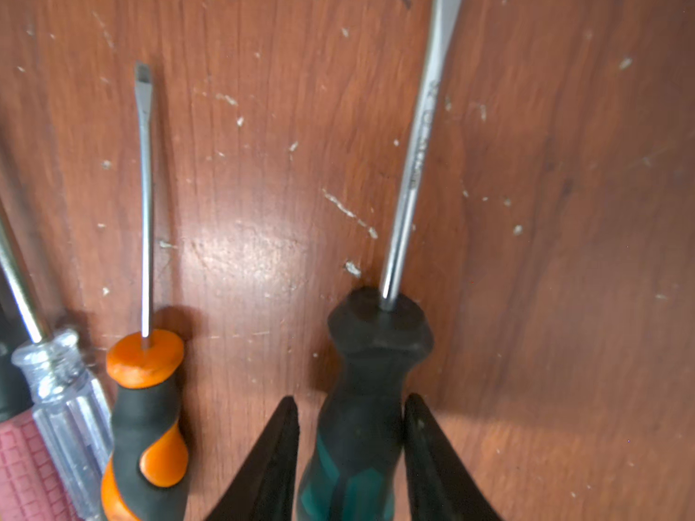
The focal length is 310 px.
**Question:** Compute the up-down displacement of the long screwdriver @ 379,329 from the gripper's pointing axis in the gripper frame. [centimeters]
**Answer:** up 3.3 centimetres

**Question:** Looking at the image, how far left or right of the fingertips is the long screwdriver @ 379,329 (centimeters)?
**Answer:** right 0.5 centimetres

